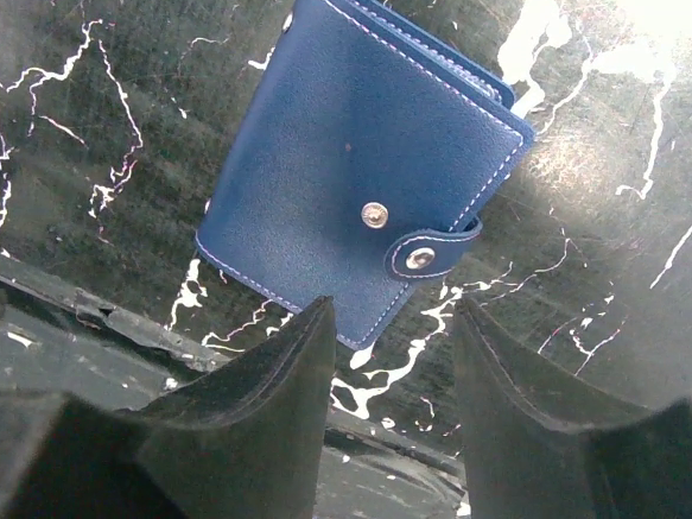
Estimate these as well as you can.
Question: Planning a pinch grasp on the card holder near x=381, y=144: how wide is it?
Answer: 8.3 centimeters

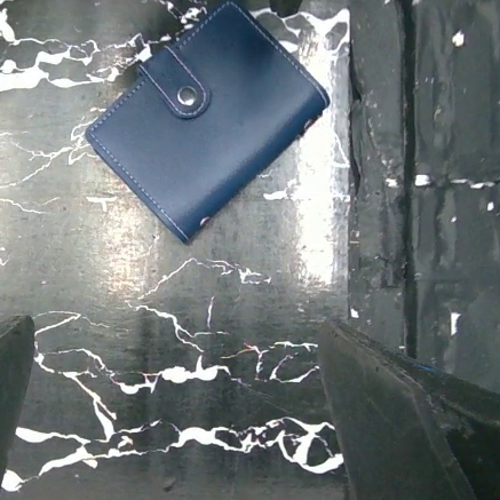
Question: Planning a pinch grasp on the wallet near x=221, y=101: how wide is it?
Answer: 10.5 centimeters

